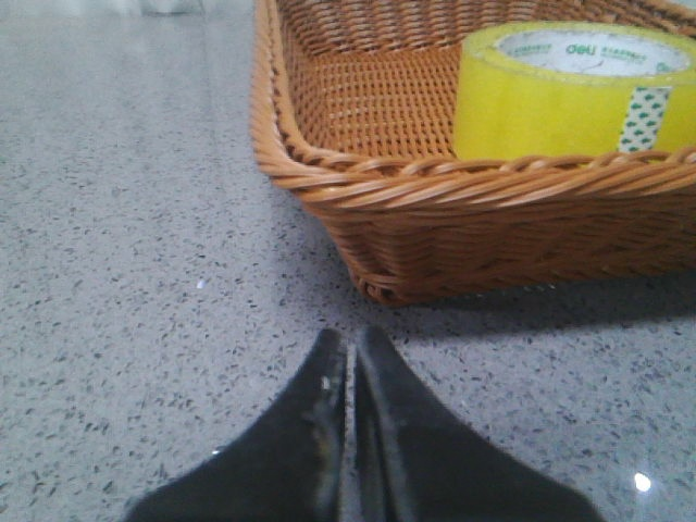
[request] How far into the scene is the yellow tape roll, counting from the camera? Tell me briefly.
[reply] Depth: 204 millimeters.
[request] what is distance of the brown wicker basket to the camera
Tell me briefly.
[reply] Estimated at 337 millimeters.
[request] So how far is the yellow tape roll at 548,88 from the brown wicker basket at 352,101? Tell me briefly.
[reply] That's roughly 155 millimeters.
